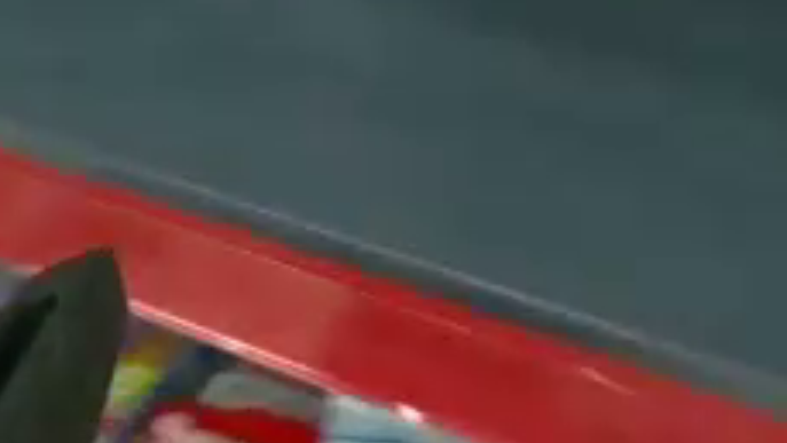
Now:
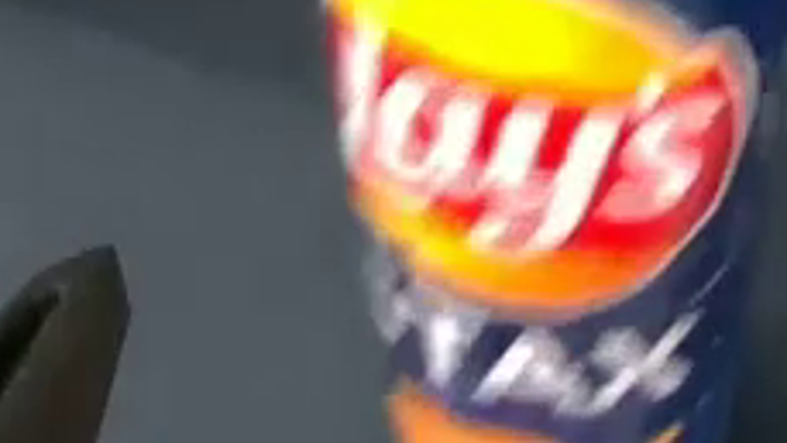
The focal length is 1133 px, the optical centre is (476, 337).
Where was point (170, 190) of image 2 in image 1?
out of view
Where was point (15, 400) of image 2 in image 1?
on the gripper
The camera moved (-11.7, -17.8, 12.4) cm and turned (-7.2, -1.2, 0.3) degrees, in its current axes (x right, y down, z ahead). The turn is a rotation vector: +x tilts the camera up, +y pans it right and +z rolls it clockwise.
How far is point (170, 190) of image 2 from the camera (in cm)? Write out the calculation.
Same point in image 1: out of view, so can't triangulate
Estimated depth ≈ 33.9 cm
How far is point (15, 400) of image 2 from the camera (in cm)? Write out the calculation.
Same point in image 1: it moves with the camera, so can't triangulate
Estimated depth ≈ 9.7 cm
